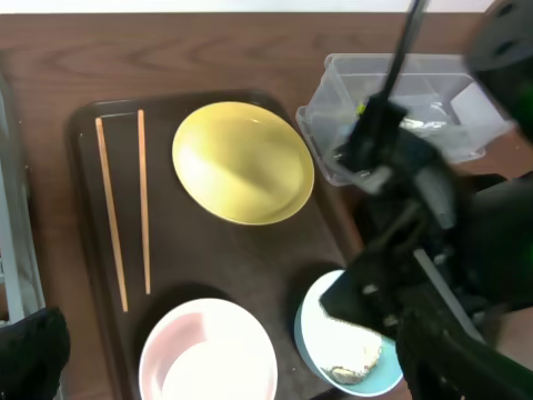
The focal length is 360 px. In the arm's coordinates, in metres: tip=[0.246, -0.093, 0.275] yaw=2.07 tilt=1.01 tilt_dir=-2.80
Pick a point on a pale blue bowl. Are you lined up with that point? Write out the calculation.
Pale blue bowl: at (384, 377)
Going straight down, the gripper lands at: (154, 385)
Offset right in the image ~ 0.226 m
Offset up in the image ~ 0.011 m
Image right, in the arm's axes = (cos(yaw), sin(yaw)) = (cos(2.07), sin(2.07)) = (-0.479, 0.878)
Image up, in the arm's axes = (-sin(yaw), cos(yaw)) = (-0.878, -0.479)
Move = offset right * image right + offset up * image up = 0.226 * (-0.479, 0.878) + 0.011 * (-0.878, -0.479) = (-0.118, 0.193) m
Target = tip + move = (0.246, -0.093) + (-0.118, 0.193) = (0.128, 0.100) m
Length of the move = sqrt((-0.118)**2 + 0.193**2) = 0.226 m
Lined up (within 0.02 m)? 0.226 >= 0.02, so no
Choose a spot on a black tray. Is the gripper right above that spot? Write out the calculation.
Black tray: at (253, 266)
Going straight down, the gripper lands at: (154, 385)
Offset right in the image ~ 0.099 m
Offset up in the image ~ 0.126 m
Image right, in the arm's axes = (cos(yaw), sin(yaw)) = (cos(2.07), sin(2.07)) = (-0.479, 0.878)
Image up, in the arm's axes = (-sin(yaw), cos(yaw)) = (-0.878, -0.479)
Move = offset right * image right + offset up * image up = 0.099 * (-0.479, 0.878) + 0.126 * (-0.878, -0.479) = (-0.158, 0.027) m
Target = tip + move = (0.246, -0.093) + (-0.158, 0.027) = (0.088, -0.066) m
Length of the move = sqrt((-0.158)**2 + 0.027**2) = 0.160 m
Lined up (within 0.02 m)? 0.160 >= 0.02, so no
